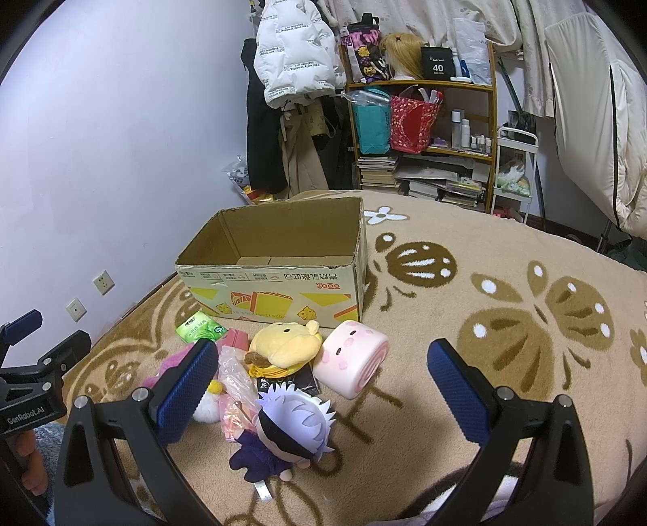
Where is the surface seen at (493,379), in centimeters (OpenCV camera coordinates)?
(19.1, 12.5, 21.2)

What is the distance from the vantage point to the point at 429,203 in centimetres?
53.0

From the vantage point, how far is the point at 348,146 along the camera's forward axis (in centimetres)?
122.6

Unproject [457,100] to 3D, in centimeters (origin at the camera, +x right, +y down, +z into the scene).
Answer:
(63.0, -78.6, 84.3)

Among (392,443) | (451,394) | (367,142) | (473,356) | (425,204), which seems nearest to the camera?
(451,394)

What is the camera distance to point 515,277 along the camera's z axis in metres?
0.309

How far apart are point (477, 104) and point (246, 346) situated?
1298 millimetres

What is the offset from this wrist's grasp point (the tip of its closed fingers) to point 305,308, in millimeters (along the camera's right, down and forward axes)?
(-22, 11, 163)

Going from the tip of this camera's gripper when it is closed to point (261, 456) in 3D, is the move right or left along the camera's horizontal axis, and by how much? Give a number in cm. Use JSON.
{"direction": "left", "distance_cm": 5.7}

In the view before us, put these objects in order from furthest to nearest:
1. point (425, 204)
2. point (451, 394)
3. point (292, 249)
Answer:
point (425, 204) → point (292, 249) → point (451, 394)

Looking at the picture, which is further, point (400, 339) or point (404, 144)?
point (404, 144)

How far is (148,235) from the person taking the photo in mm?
1007

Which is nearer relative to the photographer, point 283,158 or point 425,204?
point 425,204

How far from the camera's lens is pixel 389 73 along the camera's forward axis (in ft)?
2.758

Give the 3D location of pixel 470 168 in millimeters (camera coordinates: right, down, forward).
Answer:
(681, -464, 941)

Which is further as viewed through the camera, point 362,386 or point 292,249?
point 292,249

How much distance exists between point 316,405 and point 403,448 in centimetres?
9.7

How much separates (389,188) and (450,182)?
12.14 inches

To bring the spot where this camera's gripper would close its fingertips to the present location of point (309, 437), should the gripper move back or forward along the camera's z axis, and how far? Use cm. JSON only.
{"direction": "forward", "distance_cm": 4.8}

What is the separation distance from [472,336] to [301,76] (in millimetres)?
951

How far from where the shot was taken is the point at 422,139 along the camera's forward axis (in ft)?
2.928

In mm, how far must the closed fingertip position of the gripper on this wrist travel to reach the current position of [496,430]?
96

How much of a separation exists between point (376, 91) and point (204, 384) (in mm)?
1179

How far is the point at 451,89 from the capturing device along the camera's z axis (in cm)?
82.2

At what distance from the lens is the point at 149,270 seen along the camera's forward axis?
3.466ft

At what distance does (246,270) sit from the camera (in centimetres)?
26.0

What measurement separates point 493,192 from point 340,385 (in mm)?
1081
